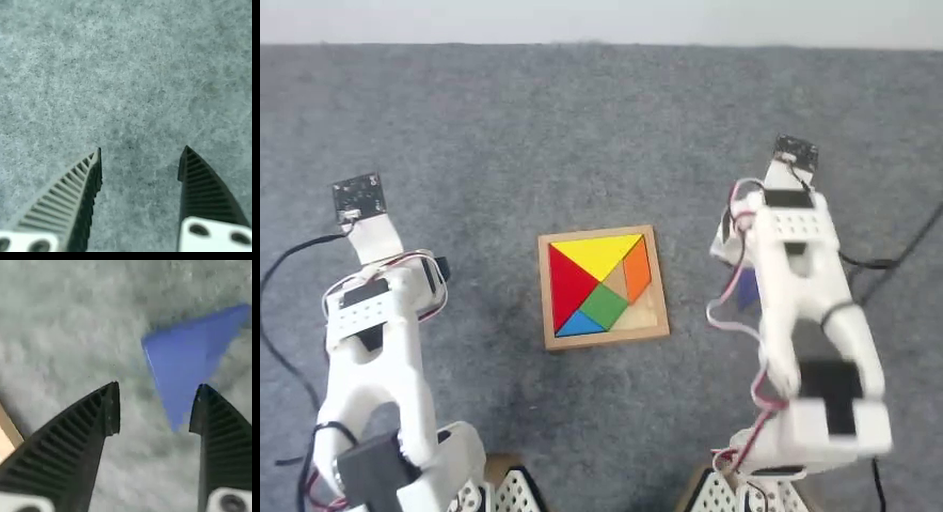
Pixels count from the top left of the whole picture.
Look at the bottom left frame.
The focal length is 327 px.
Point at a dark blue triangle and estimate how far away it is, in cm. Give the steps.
Position in the image: (193, 350)
Endpoints: (153, 333), (214, 369)
Apparent size = sqrt((214 - 153)^2 + (369 - 333)^2) = 71 px
Real size: about 3.3 cm
Distance from the camera = focal length * real size / apparent size = 327 * 3.3 / 71 = 15.2 cm
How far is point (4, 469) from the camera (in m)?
0.084
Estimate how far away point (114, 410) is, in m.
0.121
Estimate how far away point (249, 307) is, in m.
0.142
